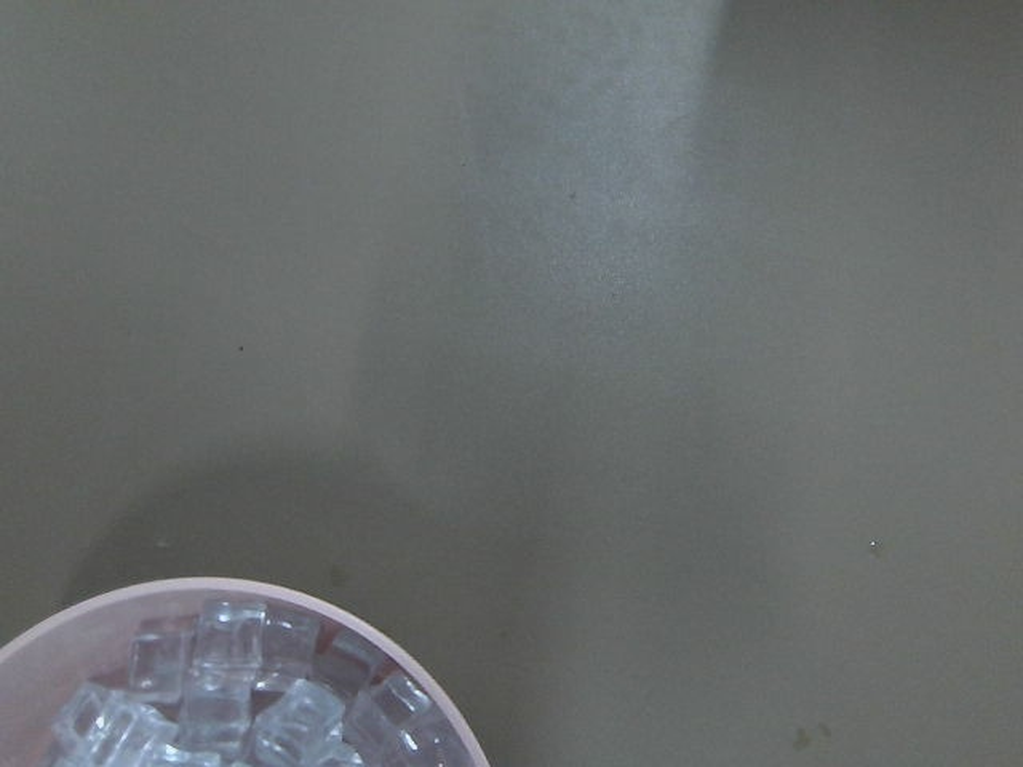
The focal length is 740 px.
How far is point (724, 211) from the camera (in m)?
0.360
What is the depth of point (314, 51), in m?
0.379
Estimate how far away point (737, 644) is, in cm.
32.0
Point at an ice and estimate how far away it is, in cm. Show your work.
Location: (290, 631)
Edges: (263, 647), (312, 655)
Size in pixels = √((312 − 263)² + (655 − 647)²) = 50 px
Real size ≈ 1.8 cm
Distance from the camera = focal length × real size / size in pixels = 740 × 1.8 / 50 = 26.6 cm
